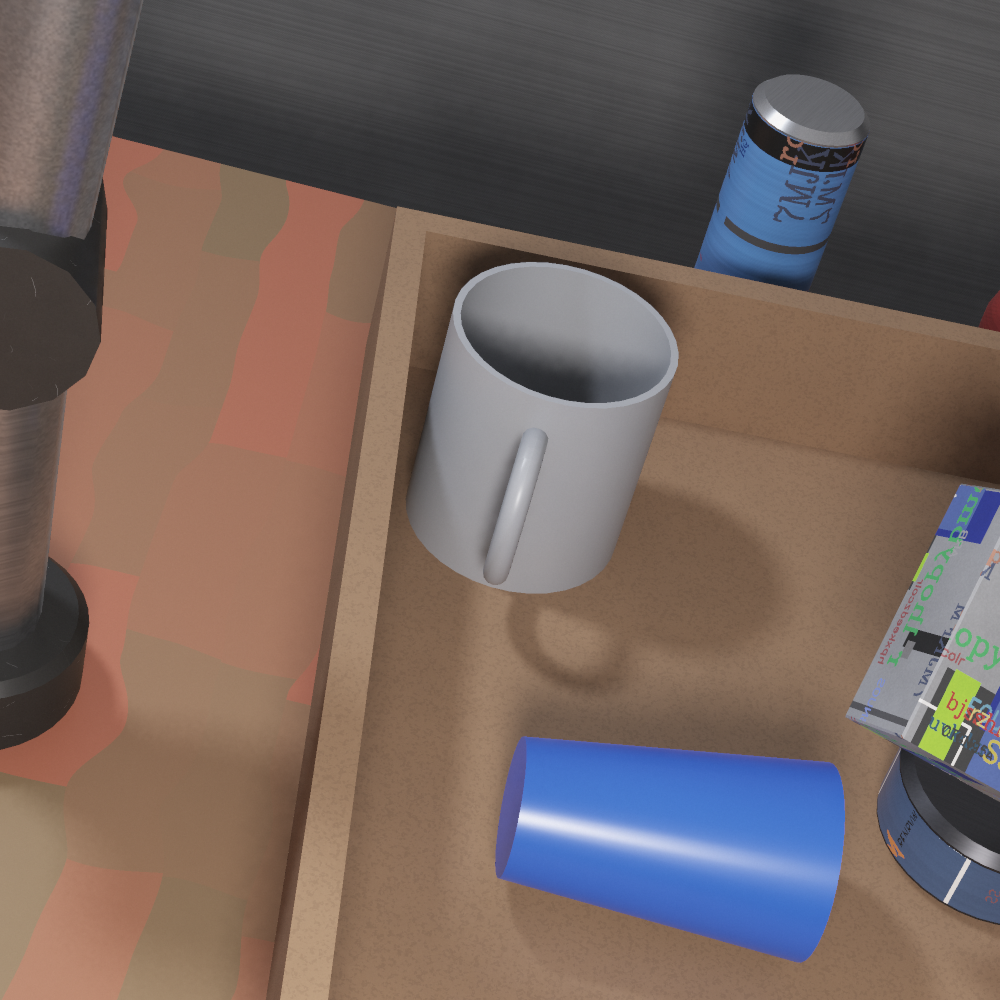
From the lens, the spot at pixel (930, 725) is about 72.2 cm away.
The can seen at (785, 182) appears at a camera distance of 96.3 cm.
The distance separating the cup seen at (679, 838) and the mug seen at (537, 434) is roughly 17.2 cm.
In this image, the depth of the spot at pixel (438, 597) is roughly 87.9 cm.
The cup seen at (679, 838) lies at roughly 73.6 cm from the camera.
